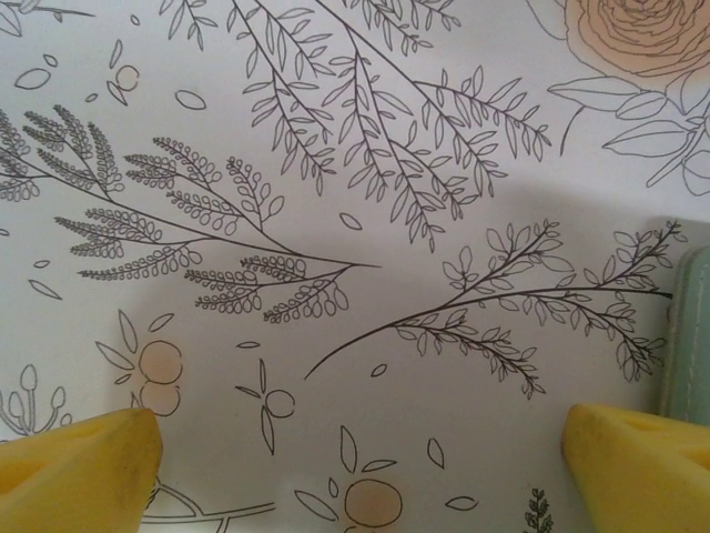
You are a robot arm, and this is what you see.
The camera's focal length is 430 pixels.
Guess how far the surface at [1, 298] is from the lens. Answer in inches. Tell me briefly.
Relative to the camera, the surface at [1, 298] sits at a depth of 4.0in.

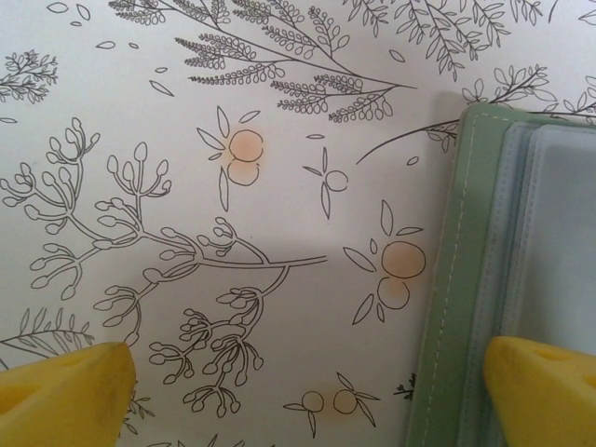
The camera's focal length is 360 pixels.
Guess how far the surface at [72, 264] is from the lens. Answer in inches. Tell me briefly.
Relative to the camera, the surface at [72, 264] sits at a depth of 4.3in.

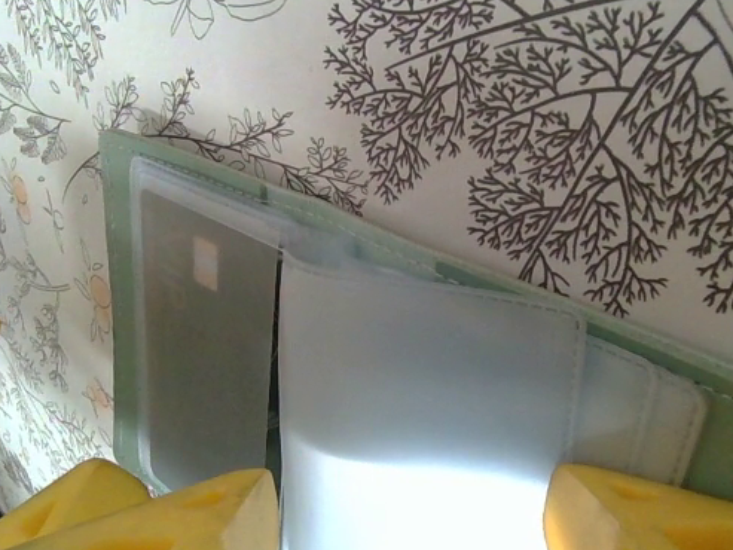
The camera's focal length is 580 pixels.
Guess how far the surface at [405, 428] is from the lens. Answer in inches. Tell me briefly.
Relative to the camera, the surface at [405, 428] sits at a depth of 4.0in.

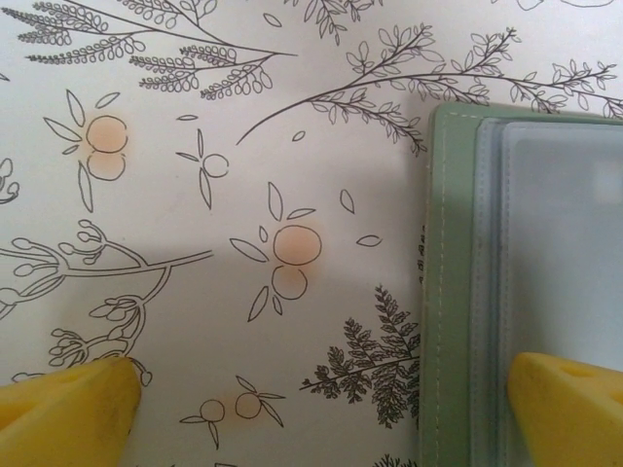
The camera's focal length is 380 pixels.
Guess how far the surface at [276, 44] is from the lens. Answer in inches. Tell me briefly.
Relative to the camera, the surface at [276, 44] sits at a depth of 4.1in.

